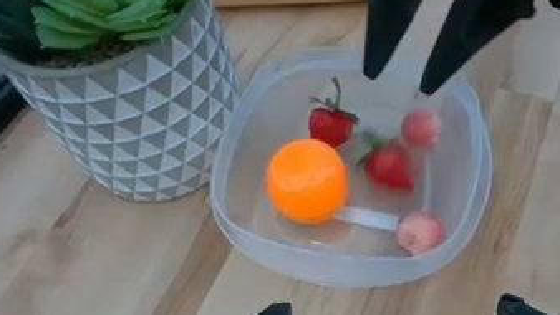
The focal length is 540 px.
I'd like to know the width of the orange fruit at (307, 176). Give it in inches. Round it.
2 inches
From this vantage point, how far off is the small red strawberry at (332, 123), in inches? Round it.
15 inches
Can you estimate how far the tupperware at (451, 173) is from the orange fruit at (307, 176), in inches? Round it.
4 inches
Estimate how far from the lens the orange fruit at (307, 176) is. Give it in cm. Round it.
33 centimeters
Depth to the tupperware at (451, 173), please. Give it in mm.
381 millimeters
